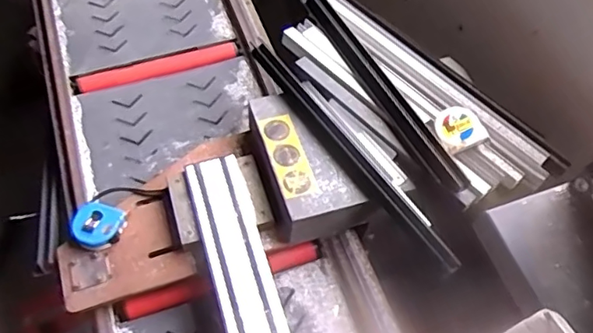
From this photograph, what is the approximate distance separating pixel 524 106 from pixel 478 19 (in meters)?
0.219

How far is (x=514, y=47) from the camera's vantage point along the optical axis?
3.874 ft

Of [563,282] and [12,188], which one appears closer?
[563,282]

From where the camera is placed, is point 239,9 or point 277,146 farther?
point 239,9

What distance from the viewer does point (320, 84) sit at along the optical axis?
886 mm

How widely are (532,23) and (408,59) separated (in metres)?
0.380

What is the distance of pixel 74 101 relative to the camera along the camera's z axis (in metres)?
1.016

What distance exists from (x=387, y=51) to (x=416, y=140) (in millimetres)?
190

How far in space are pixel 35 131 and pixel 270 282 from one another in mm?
1278

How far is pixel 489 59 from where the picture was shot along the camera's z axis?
1.213 m

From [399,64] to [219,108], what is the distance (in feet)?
1.078

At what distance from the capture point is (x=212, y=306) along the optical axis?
0.832m

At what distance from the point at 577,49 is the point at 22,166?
1.500 metres

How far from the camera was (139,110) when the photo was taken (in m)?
1.009

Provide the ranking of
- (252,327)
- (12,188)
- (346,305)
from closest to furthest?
(252,327) < (346,305) < (12,188)

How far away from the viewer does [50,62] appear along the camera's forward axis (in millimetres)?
1017

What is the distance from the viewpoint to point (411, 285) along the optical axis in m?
1.276

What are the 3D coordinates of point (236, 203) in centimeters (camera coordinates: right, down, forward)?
(-8.8, 5.4, 81.8)

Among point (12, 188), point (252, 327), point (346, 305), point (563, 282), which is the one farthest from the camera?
point (12, 188)

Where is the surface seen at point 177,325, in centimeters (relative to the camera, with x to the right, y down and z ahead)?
(-17.4, 23.4, 81.6)

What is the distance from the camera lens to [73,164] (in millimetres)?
929

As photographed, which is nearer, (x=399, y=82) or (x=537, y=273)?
(x=537, y=273)

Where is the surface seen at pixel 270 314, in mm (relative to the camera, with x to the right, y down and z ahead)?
(-35, 199, 744)
